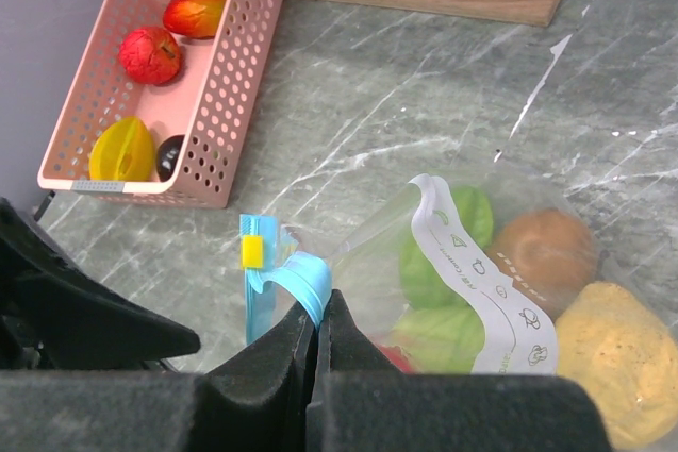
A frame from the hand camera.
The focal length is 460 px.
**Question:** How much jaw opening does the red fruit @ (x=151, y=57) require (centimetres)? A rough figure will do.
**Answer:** 7

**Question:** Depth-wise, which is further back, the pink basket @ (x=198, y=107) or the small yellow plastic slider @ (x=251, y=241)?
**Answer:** pink basket

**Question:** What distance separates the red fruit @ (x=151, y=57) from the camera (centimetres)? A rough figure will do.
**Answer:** 54

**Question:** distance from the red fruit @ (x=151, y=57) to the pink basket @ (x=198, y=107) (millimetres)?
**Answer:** 174

